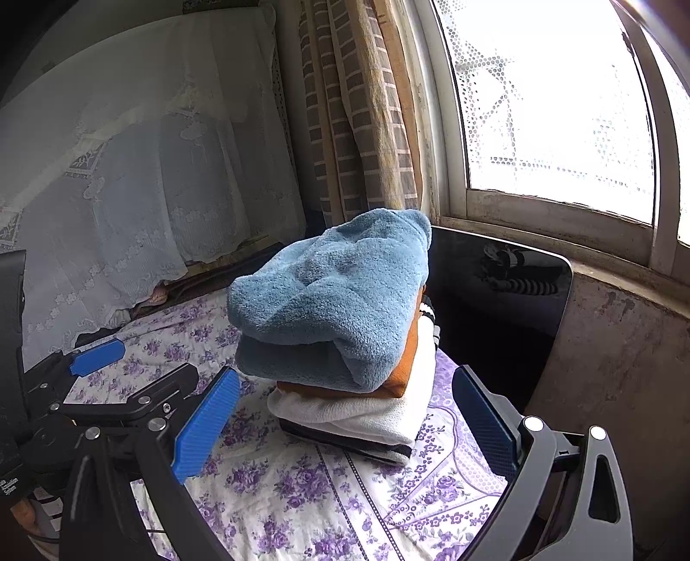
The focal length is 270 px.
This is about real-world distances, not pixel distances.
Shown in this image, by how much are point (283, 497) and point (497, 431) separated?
0.28 m

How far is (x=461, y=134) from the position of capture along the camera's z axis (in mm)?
517

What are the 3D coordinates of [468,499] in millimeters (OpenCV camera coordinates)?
(133, 224, 201)

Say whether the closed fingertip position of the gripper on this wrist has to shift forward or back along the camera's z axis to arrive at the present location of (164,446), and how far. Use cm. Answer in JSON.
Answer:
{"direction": "back", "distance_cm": 7.0}

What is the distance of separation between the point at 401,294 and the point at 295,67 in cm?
99.4

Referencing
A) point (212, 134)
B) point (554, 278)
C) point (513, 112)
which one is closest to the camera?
point (554, 278)

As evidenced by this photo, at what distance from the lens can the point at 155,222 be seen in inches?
24.39

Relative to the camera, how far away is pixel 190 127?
59.9 centimetres

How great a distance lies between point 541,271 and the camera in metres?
0.37

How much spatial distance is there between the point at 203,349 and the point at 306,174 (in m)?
0.64

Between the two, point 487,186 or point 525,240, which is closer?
point 525,240

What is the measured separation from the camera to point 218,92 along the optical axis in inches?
24.13

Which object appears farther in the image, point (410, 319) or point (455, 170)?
point (455, 170)

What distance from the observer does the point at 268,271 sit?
25.2 centimetres

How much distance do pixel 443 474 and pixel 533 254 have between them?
1.228 ft

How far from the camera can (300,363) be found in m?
0.21

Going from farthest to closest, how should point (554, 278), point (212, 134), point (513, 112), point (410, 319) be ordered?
point (212, 134), point (513, 112), point (554, 278), point (410, 319)

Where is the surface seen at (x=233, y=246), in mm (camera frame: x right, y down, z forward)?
(-363, -152, 792)

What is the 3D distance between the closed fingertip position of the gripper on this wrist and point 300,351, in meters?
0.09

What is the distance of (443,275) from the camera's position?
1.865ft

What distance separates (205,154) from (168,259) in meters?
0.34

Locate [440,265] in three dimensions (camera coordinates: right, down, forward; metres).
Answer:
(0.209, -0.064, 0.564)

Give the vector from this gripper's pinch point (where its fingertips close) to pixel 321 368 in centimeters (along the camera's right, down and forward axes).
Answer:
(-2.1, 2.2, 7.2)

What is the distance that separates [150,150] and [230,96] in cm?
32.5

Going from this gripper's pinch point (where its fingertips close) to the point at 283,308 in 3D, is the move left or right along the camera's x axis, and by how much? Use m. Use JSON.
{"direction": "left", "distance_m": 0.051}

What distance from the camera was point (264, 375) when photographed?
23.4 centimetres
